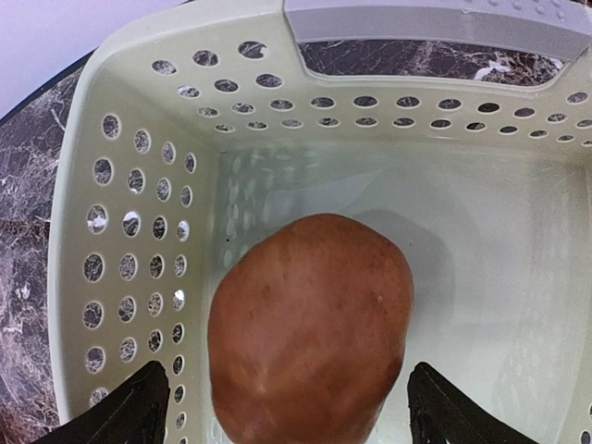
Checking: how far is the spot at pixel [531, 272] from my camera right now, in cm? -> It's roughly 11.0 cm from the lens.
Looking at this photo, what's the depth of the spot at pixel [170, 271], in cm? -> That's 12.1 cm.
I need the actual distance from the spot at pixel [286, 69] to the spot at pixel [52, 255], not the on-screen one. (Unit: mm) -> About 87 mm.
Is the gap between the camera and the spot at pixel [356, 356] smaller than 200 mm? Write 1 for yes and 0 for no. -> 1
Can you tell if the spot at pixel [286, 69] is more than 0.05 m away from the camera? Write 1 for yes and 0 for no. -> 1
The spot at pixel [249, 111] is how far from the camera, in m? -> About 0.114 m from the camera.
